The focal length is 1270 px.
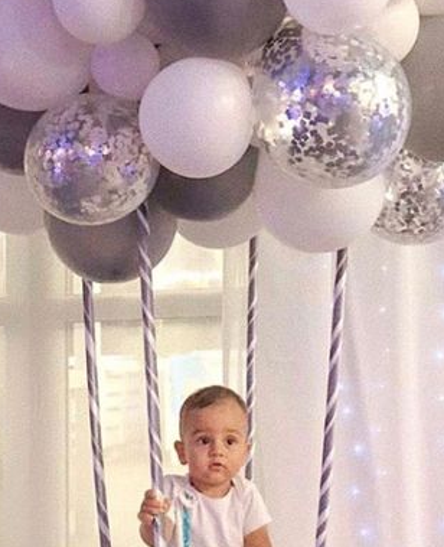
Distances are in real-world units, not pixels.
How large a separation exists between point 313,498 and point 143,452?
23.4 inches

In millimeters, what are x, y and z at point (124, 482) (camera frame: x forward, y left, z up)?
(3628, 274, -588)

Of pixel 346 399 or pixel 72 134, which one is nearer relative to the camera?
pixel 72 134

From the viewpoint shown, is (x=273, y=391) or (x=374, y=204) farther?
(x=273, y=391)

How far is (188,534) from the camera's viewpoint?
7.78 ft

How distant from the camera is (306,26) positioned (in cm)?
180

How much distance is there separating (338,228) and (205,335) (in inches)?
62.1

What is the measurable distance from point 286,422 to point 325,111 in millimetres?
1617

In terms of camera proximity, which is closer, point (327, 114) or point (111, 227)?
point (327, 114)

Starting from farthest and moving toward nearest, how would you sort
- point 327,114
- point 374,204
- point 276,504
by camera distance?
point 276,504, point 374,204, point 327,114

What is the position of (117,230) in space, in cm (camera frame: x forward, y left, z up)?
(222, 18, 8)

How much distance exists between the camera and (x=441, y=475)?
3220 mm

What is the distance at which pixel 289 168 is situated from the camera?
186 centimetres

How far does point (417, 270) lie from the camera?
3.24 meters

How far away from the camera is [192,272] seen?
3.63 metres

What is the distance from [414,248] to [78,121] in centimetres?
144

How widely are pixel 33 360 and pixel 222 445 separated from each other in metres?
1.41

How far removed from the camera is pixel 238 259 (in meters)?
3.35

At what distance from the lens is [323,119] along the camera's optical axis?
70.0 inches

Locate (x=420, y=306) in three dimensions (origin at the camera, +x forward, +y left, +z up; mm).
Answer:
(3249, -507, -84)

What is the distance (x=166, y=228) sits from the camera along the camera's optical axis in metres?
2.32

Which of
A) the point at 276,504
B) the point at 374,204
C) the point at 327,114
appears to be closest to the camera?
the point at 327,114

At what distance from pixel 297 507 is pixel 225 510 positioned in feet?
2.89
